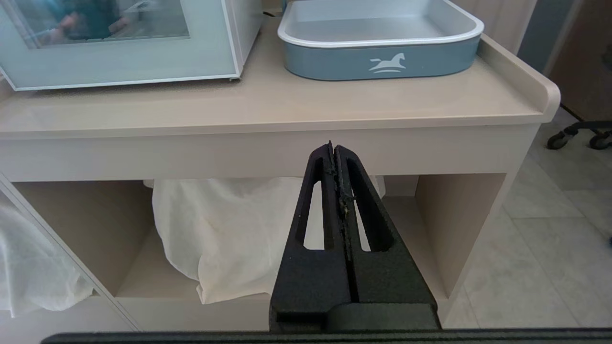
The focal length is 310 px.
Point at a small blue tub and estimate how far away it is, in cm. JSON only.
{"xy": [394, 31], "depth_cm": 65.6}
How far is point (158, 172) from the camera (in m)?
0.48
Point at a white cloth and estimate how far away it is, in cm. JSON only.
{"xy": [43, 283], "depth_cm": 76.8}
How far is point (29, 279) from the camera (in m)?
0.76
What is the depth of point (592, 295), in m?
1.10
